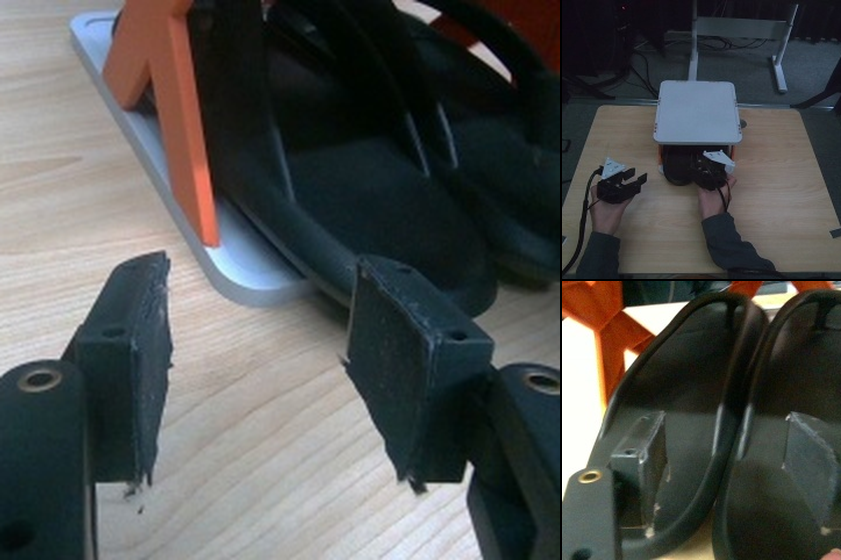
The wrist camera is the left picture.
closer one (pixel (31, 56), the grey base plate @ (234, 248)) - the grey base plate @ (234, 248)
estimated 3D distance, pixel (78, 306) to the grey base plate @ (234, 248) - 72 millimeters
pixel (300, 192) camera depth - 209 millimeters
